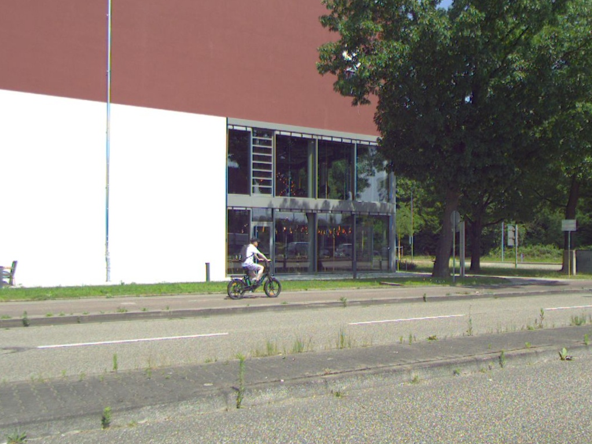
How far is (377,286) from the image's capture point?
19.2 metres

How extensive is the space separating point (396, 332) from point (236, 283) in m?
7.52

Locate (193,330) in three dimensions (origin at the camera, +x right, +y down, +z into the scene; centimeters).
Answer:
(-177, 180, 985)

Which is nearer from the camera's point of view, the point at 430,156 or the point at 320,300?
the point at 320,300

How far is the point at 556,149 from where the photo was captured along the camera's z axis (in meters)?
23.4

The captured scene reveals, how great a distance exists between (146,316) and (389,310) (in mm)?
5592

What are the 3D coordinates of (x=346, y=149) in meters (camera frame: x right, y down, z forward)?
(2.98, -4.14, 33.72)

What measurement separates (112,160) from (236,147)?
11645mm

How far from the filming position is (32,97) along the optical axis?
22.7 m

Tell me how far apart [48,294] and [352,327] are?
8971 millimetres

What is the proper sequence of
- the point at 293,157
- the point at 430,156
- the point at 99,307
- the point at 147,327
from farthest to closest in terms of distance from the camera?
the point at 293,157, the point at 430,156, the point at 99,307, the point at 147,327

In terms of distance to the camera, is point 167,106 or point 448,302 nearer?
point 448,302

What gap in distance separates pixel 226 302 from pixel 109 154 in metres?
12.4

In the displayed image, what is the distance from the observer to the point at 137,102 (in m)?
24.8

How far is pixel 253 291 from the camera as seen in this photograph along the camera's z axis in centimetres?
1620

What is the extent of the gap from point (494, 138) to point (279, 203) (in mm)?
10619

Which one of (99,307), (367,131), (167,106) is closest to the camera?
(99,307)

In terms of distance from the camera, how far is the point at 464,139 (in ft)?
72.5

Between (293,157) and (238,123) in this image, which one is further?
(293,157)

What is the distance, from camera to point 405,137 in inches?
965

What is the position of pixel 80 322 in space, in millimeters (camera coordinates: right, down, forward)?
(-4429, 1983, 11782)

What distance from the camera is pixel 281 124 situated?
28.2 m

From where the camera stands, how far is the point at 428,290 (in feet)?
59.1
